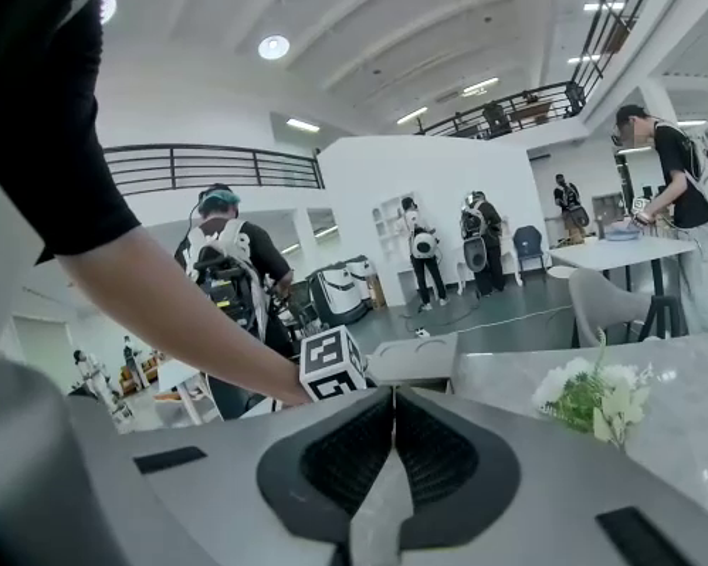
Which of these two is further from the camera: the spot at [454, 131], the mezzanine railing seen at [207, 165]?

The spot at [454, 131] is farther.

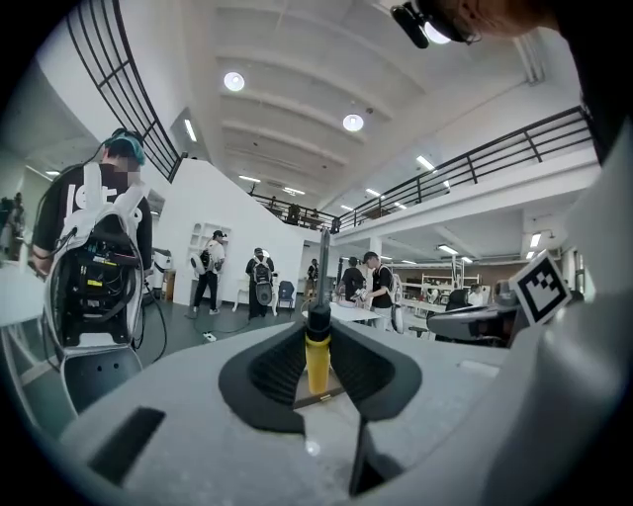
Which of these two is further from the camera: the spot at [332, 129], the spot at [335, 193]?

The spot at [335, 193] is farther.

